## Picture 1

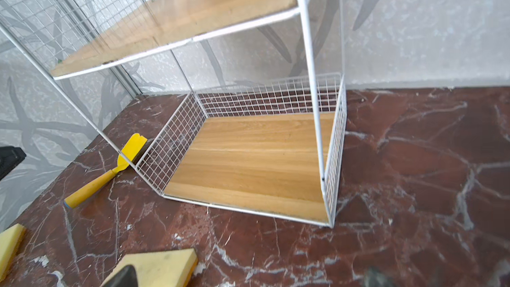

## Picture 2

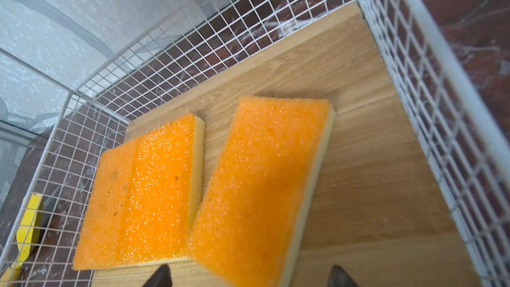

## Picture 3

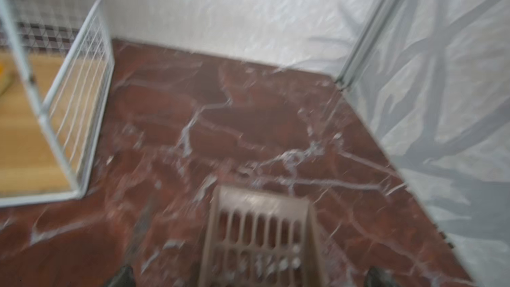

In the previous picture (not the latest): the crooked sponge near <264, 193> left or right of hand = right
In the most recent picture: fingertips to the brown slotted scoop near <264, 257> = 96 mm
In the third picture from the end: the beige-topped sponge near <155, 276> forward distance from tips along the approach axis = 130 mm
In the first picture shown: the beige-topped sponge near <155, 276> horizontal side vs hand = left
